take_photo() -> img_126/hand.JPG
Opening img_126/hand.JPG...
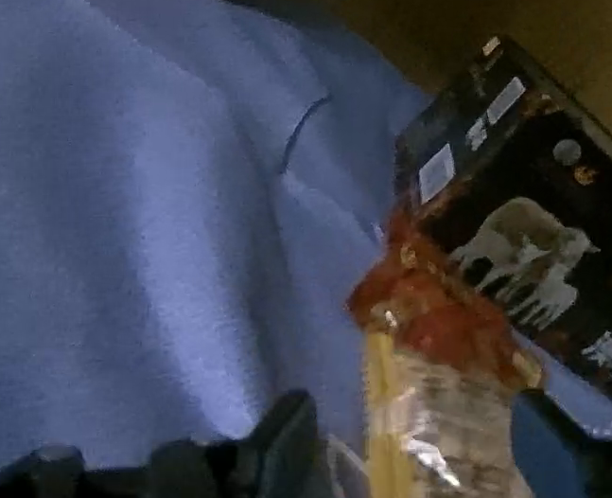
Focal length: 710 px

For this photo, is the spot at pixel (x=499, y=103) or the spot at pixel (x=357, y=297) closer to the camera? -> I'd say the spot at pixel (x=357, y=297).
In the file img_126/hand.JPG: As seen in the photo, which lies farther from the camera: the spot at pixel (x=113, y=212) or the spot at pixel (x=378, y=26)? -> The spot at pixel (x=378, y=26) is further.
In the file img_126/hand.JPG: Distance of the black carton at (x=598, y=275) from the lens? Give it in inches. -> Approximately 11.0 inches.
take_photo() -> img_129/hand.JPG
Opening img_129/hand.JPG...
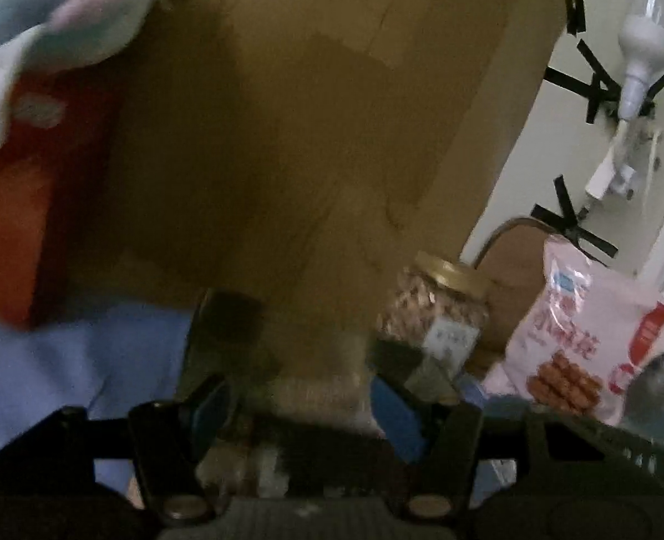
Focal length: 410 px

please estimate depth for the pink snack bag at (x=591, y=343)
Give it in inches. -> Its depth is about 17.2 inches.
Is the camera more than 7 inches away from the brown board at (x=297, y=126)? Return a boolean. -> true
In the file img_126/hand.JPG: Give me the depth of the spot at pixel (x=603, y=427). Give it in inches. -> It's roughly 10.8 inches from the lens.
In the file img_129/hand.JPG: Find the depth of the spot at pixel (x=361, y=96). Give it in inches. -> It's about 14.5 inches away.
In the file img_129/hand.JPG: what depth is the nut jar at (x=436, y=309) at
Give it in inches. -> Estimated at 15.6 inches.
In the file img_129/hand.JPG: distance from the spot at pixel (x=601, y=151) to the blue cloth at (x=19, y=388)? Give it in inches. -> I'd say 26.9 inches.
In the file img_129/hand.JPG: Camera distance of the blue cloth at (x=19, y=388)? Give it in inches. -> Around 8.1 inches.
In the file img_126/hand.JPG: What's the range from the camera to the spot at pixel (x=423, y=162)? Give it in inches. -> Close to 12.4 inches.
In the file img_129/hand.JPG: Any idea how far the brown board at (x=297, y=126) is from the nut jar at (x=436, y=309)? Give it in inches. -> Looks like 8.7 inches.
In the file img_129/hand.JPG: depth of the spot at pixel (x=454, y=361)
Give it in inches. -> The spot at pixel (x=454, y=361) sits about 16.4 inches away.
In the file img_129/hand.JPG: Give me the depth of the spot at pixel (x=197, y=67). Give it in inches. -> 12.8 inches or so.
